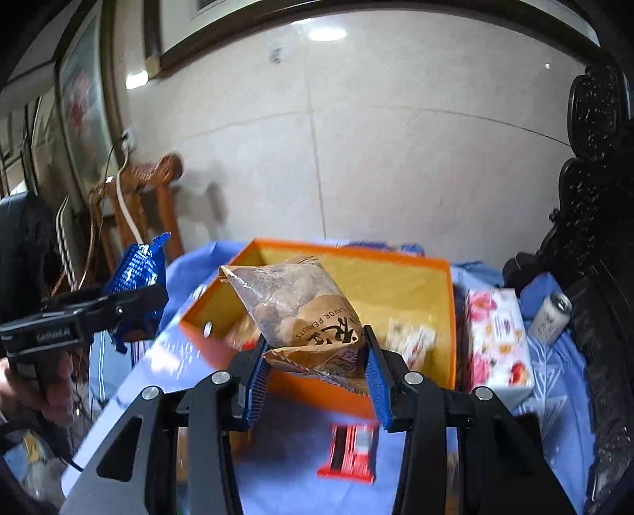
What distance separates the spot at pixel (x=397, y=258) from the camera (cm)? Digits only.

36.2

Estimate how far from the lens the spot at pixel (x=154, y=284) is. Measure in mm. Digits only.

142

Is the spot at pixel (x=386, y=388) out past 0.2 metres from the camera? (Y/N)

N

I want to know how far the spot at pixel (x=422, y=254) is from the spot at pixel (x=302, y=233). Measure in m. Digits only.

0.268

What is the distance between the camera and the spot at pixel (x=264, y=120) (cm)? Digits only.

41.8

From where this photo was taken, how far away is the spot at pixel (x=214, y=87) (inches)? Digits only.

15.5

